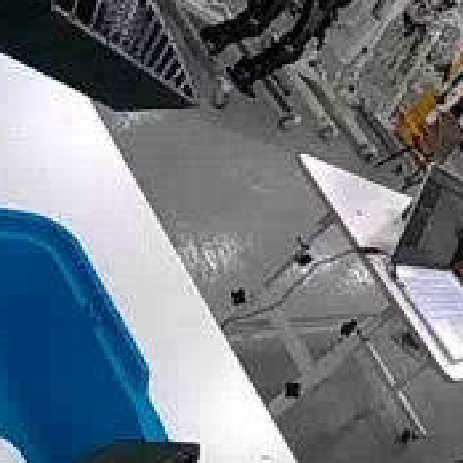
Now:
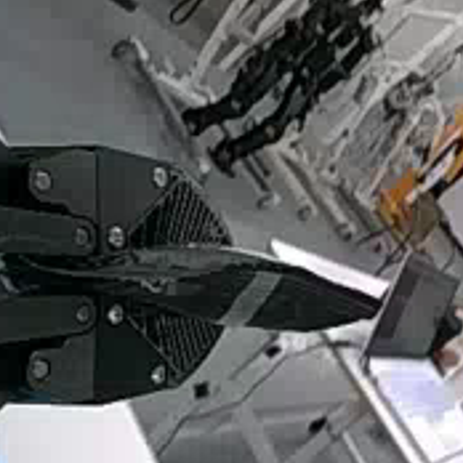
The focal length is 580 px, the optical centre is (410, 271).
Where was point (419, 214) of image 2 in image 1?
[440, 134]
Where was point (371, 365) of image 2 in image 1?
[397, 272]
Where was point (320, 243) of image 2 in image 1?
[343, 161]
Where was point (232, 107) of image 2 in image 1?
[250, 24]
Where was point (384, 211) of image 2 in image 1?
[404, 132]
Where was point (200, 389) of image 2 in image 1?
[237, 296]
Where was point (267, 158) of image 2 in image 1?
[286, 77]
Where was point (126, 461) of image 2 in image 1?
[199, 328]
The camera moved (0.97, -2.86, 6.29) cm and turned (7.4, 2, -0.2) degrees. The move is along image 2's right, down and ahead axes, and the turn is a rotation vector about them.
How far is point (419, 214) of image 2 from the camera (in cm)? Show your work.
Same point in image 1: (440, 134)
Lens distortion: small
With the camera's turn undone = (440, 134) rotated by (-7.4, -2, 0.2) degrees = (420, 211)
Disparity in y = 211 − 214 = -3 px, too small to triangulate
Depth by eye ≈ 475.9 cm
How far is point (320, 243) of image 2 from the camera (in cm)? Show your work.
Same point in image 1: (343, 161)
Lens distortion: small
With the camera's turn undone = (343, 161) rotated by (-7.4, -2, 0.2) degrees = (324, 237)
Disparity in y = 237 − 243 = -6 px, too small to triangulate
Depth by eye ≈ 406.7 cm
